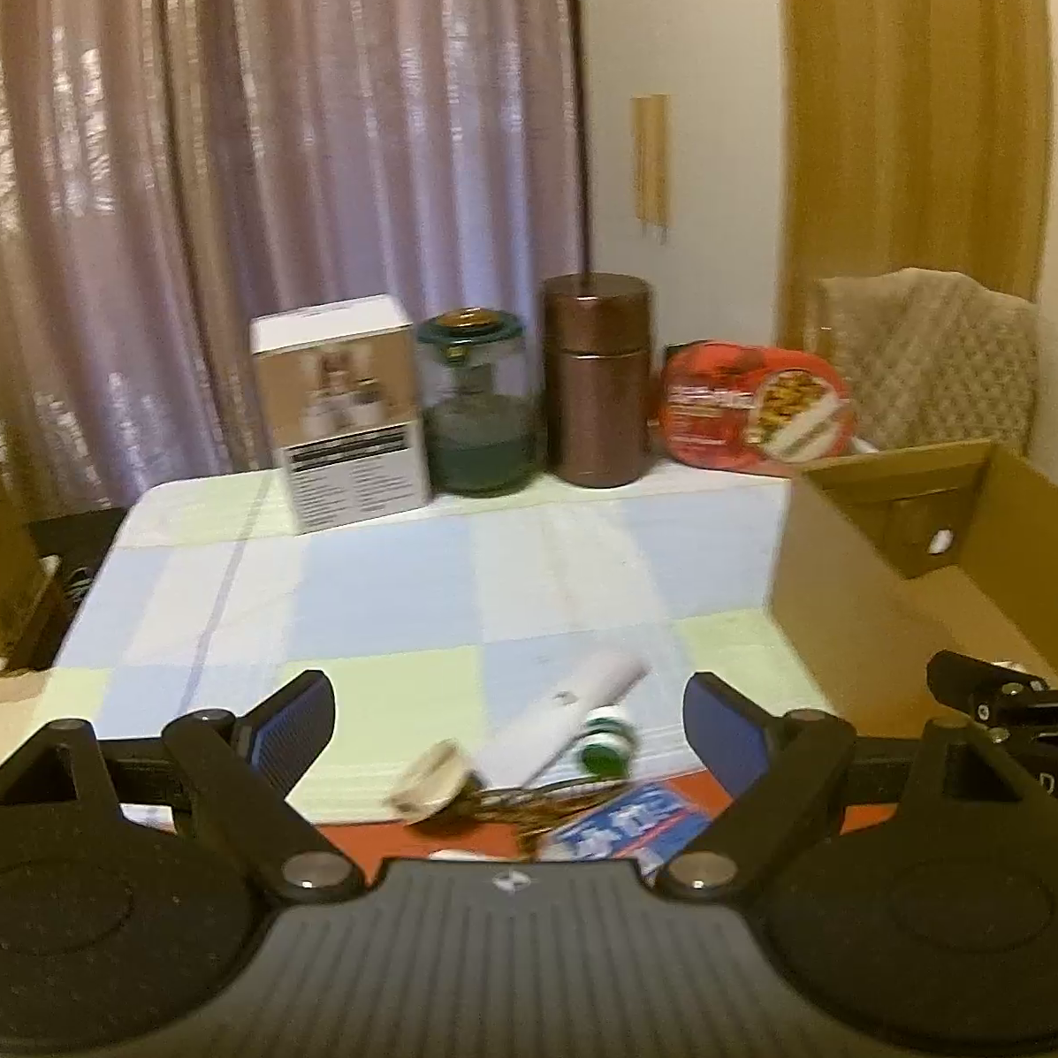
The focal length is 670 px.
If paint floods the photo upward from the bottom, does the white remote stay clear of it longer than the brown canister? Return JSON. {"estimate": "no"}
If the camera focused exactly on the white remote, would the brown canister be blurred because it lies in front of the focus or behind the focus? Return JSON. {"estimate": "behind the focus"}
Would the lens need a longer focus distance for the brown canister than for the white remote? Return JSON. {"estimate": "yes"}
